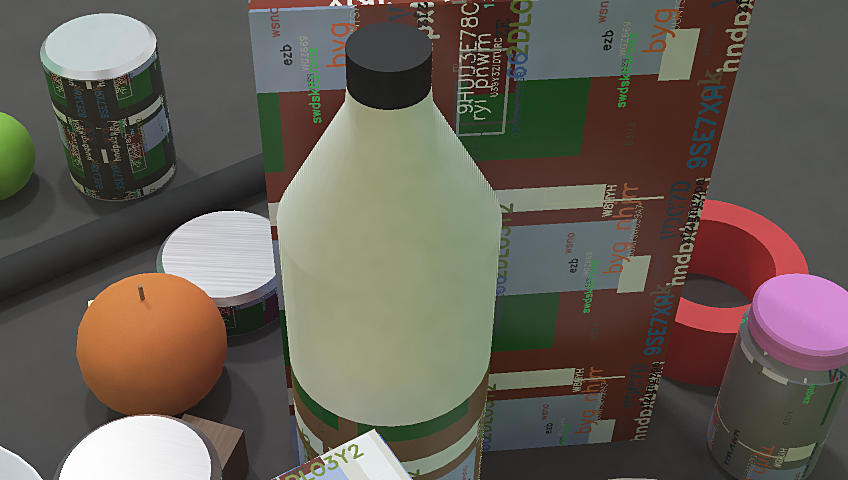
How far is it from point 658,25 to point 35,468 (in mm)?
415

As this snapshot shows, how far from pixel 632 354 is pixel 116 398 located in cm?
27.9

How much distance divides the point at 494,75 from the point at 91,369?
293 mm

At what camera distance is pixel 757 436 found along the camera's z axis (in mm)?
604

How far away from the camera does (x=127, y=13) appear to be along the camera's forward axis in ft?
3.17

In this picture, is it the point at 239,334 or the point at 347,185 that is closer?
the point at 347,185

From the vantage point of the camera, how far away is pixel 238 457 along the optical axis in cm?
62.1

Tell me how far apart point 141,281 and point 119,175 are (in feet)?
0.53

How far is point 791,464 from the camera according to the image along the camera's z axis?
2.013ft

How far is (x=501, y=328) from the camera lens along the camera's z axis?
578mm

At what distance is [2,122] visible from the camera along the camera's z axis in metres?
0.77

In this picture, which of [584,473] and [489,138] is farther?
[584,473]

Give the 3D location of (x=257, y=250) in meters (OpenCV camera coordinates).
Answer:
(-0.104, 0.007, 0.715)

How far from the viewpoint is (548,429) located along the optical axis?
0.64 m

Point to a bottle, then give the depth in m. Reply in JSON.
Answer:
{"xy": [391, 269], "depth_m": 0.414}

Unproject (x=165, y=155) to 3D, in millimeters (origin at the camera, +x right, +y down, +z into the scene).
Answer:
(-179, -58, 794)

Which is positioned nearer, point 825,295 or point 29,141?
point 825,295

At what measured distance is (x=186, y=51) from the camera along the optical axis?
929mm
